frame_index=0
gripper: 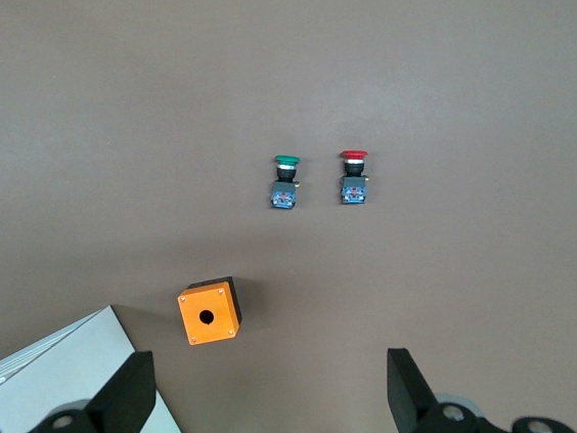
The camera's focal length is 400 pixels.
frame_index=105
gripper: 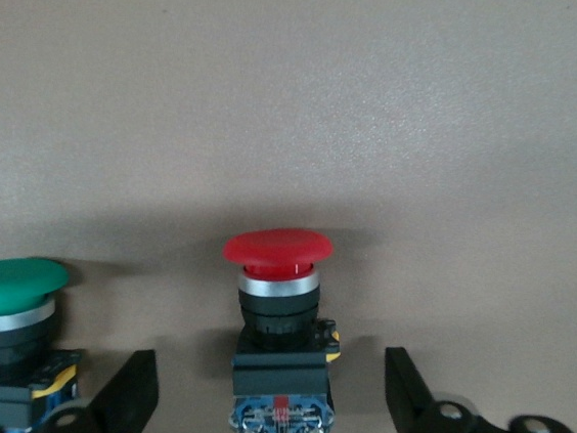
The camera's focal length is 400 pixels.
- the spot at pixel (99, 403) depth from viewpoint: 11.6 cm
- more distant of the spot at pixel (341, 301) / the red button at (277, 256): the spot at pixel (341, 301)
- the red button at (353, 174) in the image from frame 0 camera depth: 59.4 cm
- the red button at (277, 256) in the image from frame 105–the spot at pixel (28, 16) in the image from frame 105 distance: 13.6 cm
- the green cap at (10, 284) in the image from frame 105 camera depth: 14.2 cm
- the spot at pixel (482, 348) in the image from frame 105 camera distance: 16.4 cm
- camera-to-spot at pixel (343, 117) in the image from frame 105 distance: 15.6 cm
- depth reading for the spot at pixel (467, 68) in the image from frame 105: 15.3 cm
